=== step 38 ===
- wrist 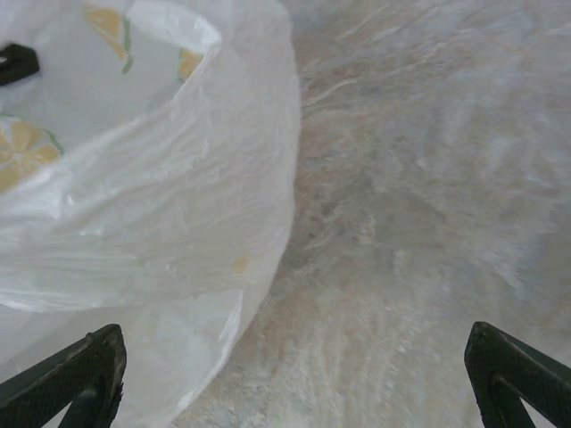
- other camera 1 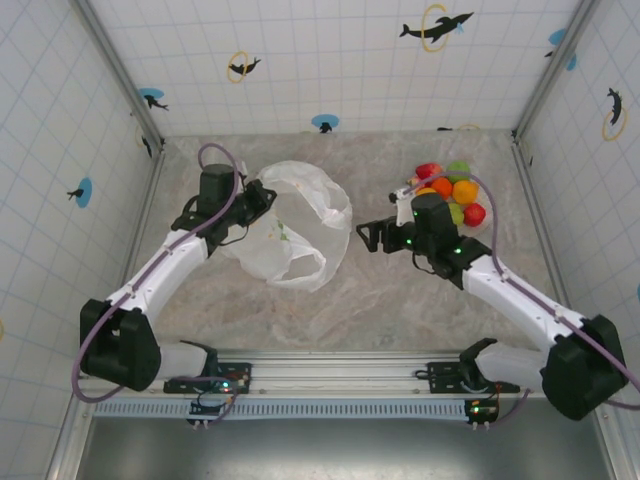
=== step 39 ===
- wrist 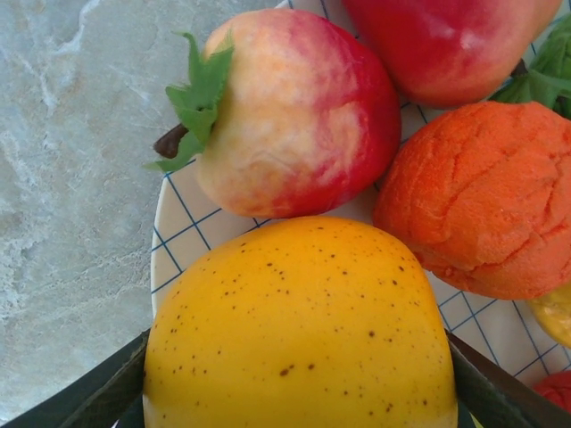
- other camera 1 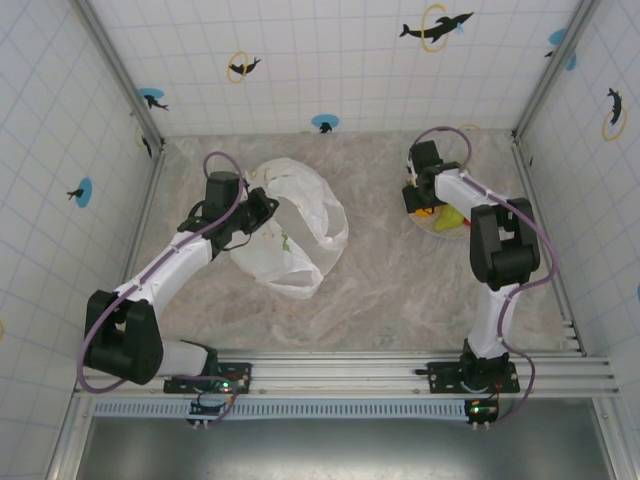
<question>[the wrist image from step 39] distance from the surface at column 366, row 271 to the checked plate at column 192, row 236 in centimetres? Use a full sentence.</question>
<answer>The straight-line distance between the surface at column 366, row 271 and the checked plate at column 192, row 236 is 7 cm.</answer>
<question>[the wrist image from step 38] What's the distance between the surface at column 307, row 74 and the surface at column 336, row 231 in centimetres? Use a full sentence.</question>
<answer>Between the surface at column 307, row 74 and the surface at column 336, row 231, the distance is 22 cm.</answer>
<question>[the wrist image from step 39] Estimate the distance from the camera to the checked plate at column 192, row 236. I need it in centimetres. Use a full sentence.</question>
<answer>The range from the camera to the checked plate at column 192, row 236 is 12 cm.</answer>
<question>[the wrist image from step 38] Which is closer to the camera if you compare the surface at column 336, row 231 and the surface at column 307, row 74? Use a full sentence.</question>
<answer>Between the surface at column 336, row 231 and the surface at column 307, row 74, the one that comes first in depth is the surface at column 336, row 231.</answer>
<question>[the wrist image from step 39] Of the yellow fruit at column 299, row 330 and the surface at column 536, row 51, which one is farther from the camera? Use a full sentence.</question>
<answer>Between the surface at column 536, row 51 and the yellow fruit at column 299, row 330, the object deeper in the scene is the surface at column 536, row 51.</answer>
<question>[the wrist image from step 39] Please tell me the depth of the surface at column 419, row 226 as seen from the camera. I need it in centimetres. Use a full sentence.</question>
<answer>The depth of the surface at column 419, row 226 is 9 cm.</answer>
